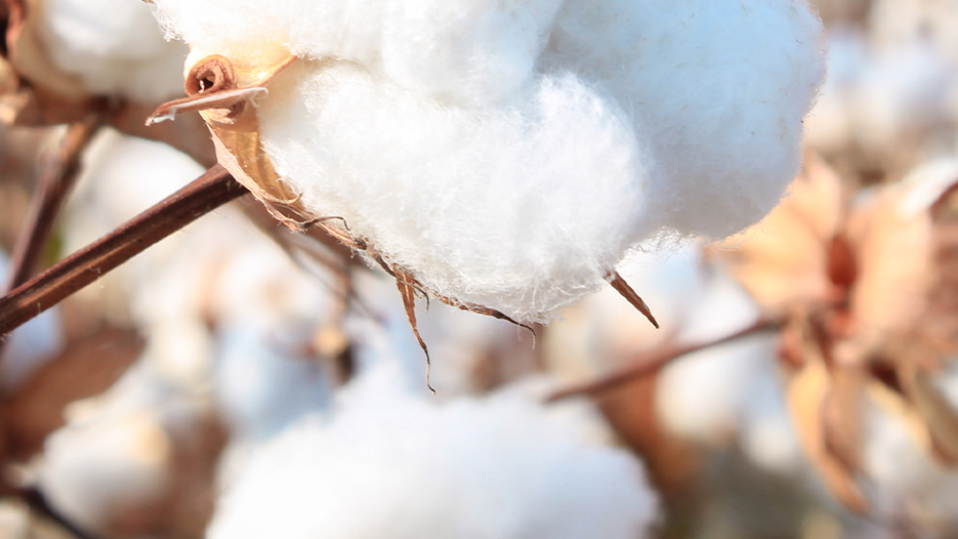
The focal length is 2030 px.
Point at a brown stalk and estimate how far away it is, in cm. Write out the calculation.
Position in the image: (654, 363)
Edge pixels: (547, 400), (772, 321)
Apparent span = √((772 - 547)² + (400 - 321)²) = 238 px
True span ≈ 3.9 cm
Depth = focal length × true span / apparent span = 2030 × 3.9 / 238 = 33.3 cm
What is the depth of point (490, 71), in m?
0.201
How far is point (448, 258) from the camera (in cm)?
20.3
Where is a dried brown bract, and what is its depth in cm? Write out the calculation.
Position in the image: (886, 312)
Edge pixels: (846, 504), (906, 193)
Apparent span = √((906 - 846)² + (504 - 193)²) = 317 px
True span ≈ 5.5 cm
Depth = focal length × true span / apparent span = 2030 × 5.5 / 317 = 35.2 cm
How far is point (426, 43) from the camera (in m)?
0.200
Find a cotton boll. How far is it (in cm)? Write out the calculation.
Position in the image: (470, 181)
Edge pixels: (262, 130), (667, 220)
Apparent span = √((667 - 262)² + (220 - 130)²) = 415 px
True span ≈ 4.1 cm
Depth = focal length × true span / apparent span = 2030 × 4.1 / 415 = 20.1 cm
